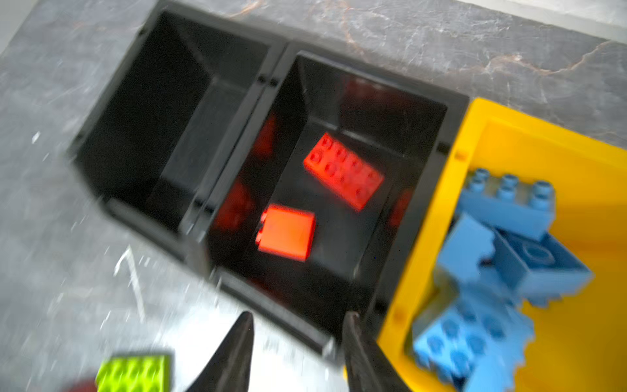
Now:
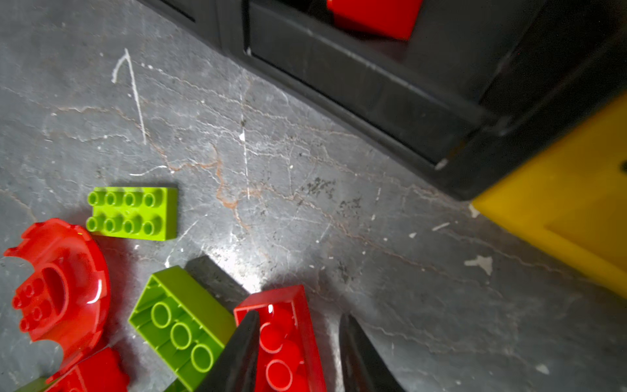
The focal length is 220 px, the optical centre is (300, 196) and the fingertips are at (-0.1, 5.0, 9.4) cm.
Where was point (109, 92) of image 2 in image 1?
[111, 281]
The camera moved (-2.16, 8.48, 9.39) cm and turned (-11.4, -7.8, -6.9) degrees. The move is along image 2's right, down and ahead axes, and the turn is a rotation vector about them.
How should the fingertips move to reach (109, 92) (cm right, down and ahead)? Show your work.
In image 1: (111, 281)
Lens distortion: small, but non-square pixels can throw off triangulation
Depth ≈ 16.5 cm
Right of the camera ≈ -14.3 cm
Down from the camera ≈ -7.3 cm
From the fingertips = (right, down, depth) - fingertips = (-14.3, -7.3, 16.5) - (-0.1, 5.0, 9.4) = (-14.2, -12.3, 7.1) cm
Between the fingers? no
